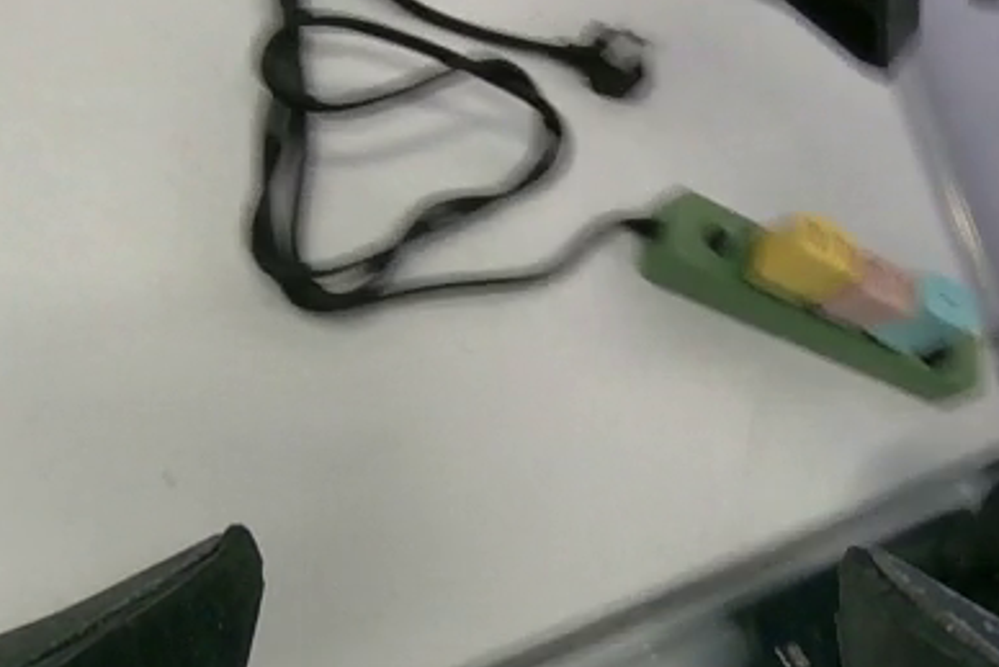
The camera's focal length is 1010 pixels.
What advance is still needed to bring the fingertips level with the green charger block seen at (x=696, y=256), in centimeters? roughly 33.0 cm
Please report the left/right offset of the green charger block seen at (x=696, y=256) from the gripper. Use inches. 2.3 in to the right
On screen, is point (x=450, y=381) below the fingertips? no
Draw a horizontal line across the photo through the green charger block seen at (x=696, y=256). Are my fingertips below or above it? below
